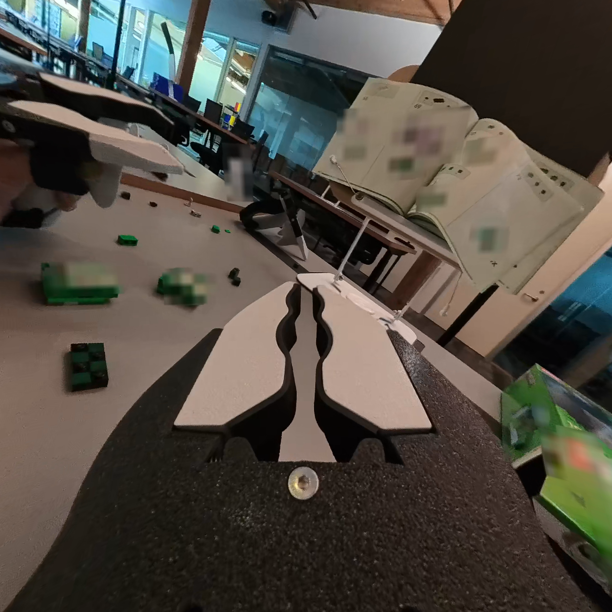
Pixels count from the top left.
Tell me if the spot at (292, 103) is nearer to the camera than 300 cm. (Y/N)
N
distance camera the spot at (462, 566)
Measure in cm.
4.0 cm
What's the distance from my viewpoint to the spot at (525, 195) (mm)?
353 mm
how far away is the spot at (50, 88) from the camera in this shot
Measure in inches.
7.6 in
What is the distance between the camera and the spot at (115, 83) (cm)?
362.3 cm
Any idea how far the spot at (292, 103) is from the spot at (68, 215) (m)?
5.621 m
